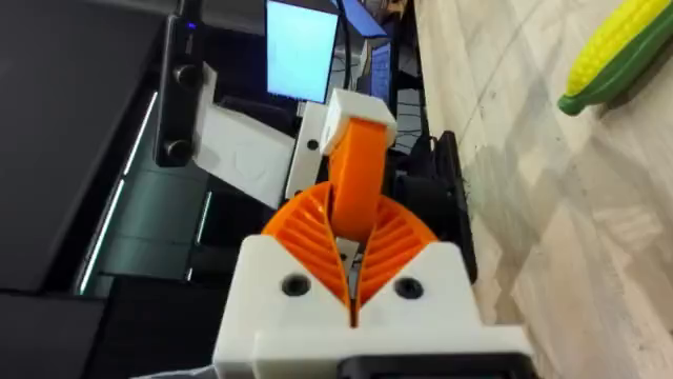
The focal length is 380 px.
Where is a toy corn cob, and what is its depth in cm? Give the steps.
Pixel: (620, 53)
Edge pixels: (592, 35), (639, 75)
Size in the image = sqrt((639 - 592)**2 + (75 - 35)**2) = 62 px
True size ~ 3.4 cm
Distance from the camera = focal length * true size / size in the image = 380 * 3.4 / 62 = 20.8 cm
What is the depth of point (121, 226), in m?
3.915
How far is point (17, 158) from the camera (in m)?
2.195
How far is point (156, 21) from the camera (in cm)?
288.4
